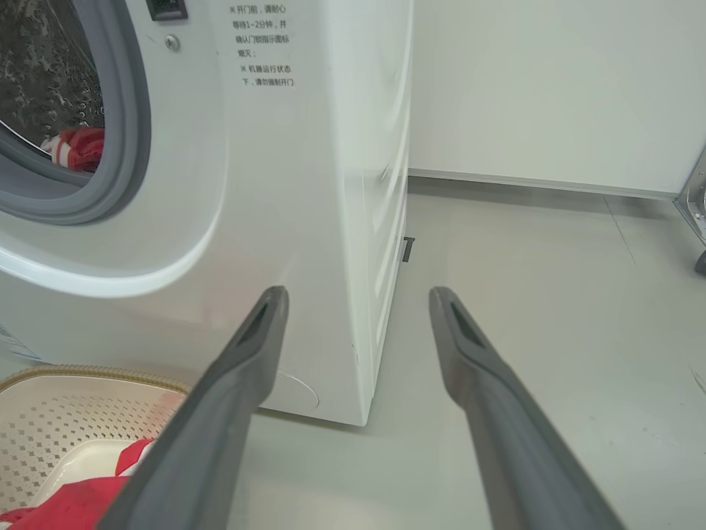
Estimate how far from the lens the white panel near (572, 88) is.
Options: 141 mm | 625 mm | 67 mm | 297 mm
625 mm
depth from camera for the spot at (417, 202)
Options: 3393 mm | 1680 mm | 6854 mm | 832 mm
832 mm
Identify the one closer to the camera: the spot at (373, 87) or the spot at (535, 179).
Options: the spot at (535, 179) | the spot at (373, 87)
the spot at (373, 87)
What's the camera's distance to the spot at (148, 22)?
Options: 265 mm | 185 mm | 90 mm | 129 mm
185 mm
